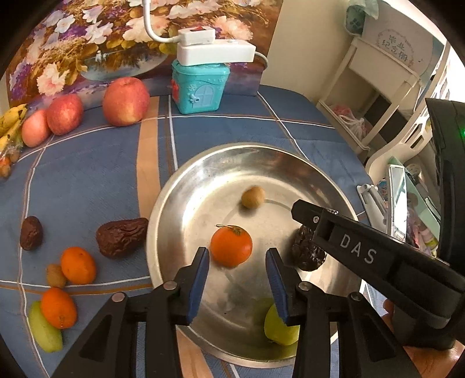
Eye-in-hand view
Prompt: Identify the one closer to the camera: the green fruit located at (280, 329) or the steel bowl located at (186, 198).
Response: The green fruit, I think.

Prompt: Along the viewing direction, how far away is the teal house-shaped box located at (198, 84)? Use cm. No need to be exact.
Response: The camera is 21 cm from the teal house-shaped box located at (198, 84).

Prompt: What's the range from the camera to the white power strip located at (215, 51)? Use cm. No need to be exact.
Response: It's roughly 18 cm from the lens.

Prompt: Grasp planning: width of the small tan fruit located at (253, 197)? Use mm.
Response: Around 28 mm, I'd say.

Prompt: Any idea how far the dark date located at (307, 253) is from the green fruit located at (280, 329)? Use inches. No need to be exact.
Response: My estimate is 3 in.

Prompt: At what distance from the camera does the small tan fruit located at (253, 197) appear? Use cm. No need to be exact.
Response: It's 19 cm away.

